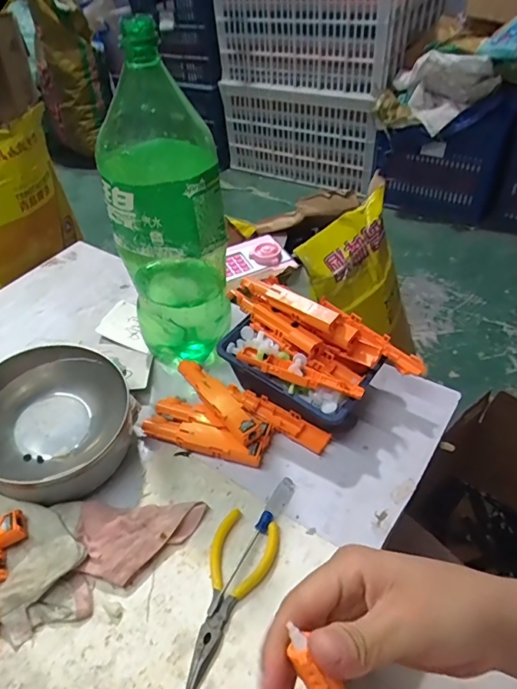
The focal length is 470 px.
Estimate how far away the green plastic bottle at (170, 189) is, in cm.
46.0
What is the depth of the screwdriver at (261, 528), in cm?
38.9
